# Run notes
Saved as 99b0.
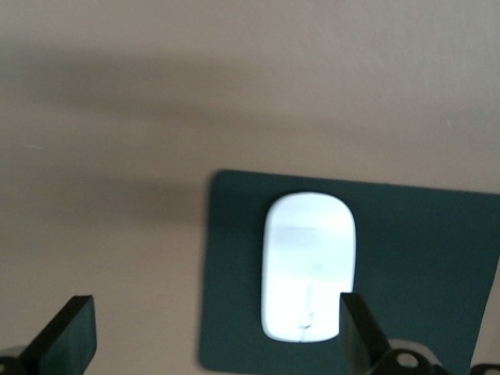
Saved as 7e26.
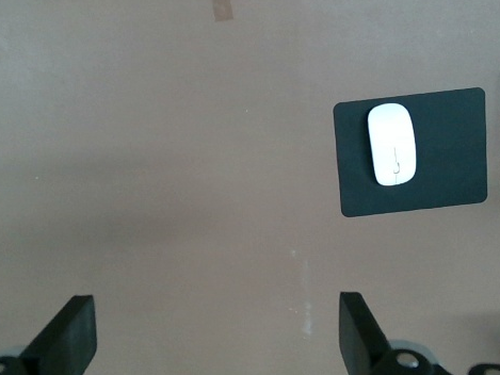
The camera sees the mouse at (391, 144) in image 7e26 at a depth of 55.0 centimetres.
